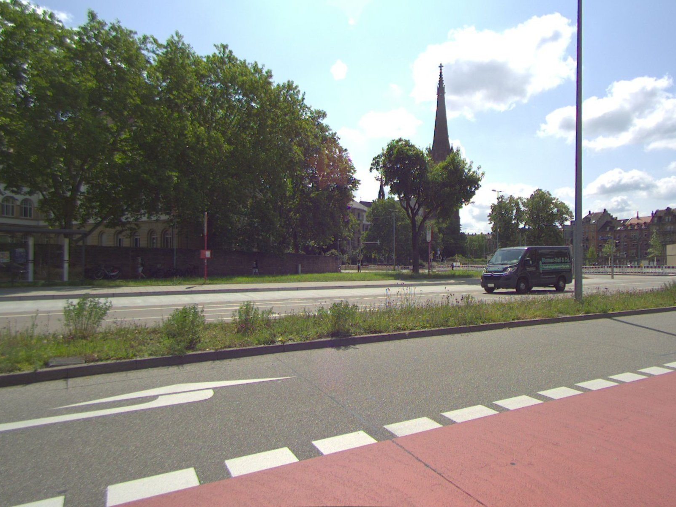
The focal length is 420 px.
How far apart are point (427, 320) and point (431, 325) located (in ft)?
1.21

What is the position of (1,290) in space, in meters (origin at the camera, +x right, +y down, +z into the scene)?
(-12.97, 1.36, 16.30)

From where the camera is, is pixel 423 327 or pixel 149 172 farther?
pixel 149 172

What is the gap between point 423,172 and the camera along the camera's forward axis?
3412cm

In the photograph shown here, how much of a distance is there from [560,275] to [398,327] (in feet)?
52.2

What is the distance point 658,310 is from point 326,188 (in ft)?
144

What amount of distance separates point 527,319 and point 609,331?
155 cm

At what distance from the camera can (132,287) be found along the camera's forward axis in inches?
722

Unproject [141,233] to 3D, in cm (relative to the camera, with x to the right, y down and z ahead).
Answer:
(-2413, -242, 5155)

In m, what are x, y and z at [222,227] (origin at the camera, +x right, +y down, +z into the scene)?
(-10.05, -2.18, 36.51)

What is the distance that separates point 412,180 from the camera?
1319 inches

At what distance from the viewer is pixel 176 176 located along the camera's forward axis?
27.1 metres

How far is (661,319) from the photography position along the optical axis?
32.3 feet

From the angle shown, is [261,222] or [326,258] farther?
[326,258]

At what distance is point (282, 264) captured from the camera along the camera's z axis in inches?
1824

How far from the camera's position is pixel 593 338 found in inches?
293

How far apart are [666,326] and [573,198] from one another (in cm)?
437

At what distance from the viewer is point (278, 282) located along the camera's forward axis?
21.3 m

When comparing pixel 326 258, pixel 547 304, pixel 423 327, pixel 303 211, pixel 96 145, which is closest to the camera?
pixel 423 327

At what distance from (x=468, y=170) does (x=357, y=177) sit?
16.0 meters

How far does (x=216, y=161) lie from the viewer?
3359cm

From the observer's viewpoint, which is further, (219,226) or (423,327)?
(219,226)

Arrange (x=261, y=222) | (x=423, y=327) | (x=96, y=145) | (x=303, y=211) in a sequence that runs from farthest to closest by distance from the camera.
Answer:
(x=303, y=211) → (x=261, y=222) → (x=96, y=145) → (x=423, y=327)
